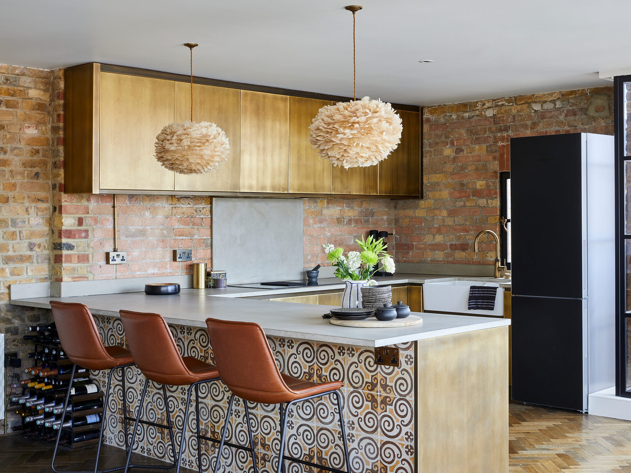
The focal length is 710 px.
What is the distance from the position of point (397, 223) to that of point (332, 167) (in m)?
1.42

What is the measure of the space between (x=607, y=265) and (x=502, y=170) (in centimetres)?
162

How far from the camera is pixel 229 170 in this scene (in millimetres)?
5829

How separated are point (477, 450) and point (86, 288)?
316cm

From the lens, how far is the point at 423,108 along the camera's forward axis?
24.2ft

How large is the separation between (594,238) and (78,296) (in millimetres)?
3883

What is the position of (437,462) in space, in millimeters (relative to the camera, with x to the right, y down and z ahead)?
(581, 1078, 3375)

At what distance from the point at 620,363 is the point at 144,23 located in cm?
415

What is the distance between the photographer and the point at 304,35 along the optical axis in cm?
440

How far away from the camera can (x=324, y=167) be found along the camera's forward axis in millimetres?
6582

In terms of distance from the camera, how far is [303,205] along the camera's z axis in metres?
7.01

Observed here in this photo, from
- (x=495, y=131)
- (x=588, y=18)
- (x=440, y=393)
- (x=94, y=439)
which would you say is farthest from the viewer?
(x=495, y=131)

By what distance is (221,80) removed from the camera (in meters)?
5.79

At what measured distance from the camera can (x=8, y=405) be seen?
16.9ft

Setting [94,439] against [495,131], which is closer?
[94,439]

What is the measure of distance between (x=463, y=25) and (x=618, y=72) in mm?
1866

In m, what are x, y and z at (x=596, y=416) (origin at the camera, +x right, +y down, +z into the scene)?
(2.10, 1.34, 5.26)

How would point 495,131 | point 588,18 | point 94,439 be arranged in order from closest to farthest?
point 588,18, point 94,439, point 495,131

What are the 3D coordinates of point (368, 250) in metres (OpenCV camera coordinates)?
(0.29, 0.08, 3.89)

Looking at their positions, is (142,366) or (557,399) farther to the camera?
(557,399)

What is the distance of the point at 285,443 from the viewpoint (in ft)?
12.2

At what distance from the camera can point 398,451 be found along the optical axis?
11.1 ft
